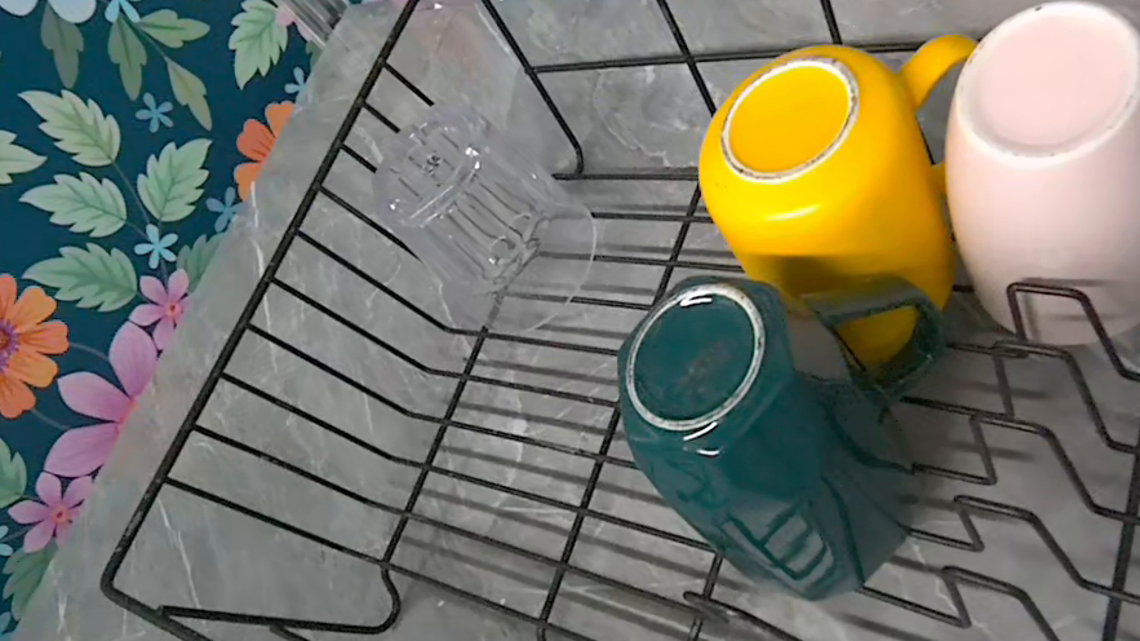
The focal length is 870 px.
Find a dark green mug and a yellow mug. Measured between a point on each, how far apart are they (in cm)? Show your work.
Dark green mug: pixel (752, 411), depth ≈ 25.1 cm
Yellow mug: pixel (821, 180), depth ≈ 29.0 cm
Offset in the image plane ≈ 7.6 cm
Depth offset = 29.0 − 25.1 = 3.9 cm
Total distance = √(offset in the image plane² + depth offset²) = √(7.6² + 3.9²) = 8.5 cm
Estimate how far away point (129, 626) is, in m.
0.555
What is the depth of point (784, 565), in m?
0.301
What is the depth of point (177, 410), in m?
0.632
